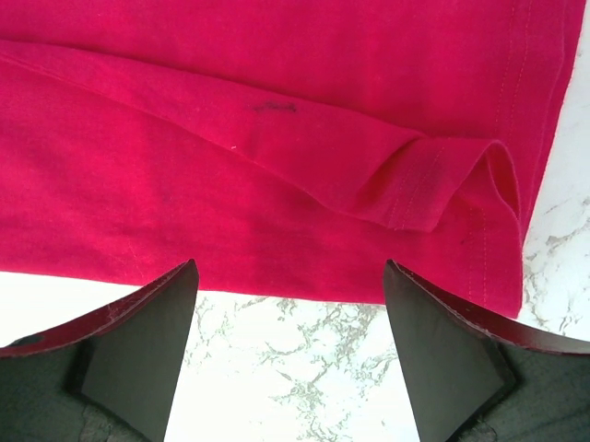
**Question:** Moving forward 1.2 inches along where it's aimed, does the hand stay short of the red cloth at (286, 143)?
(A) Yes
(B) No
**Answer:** (A) Yes

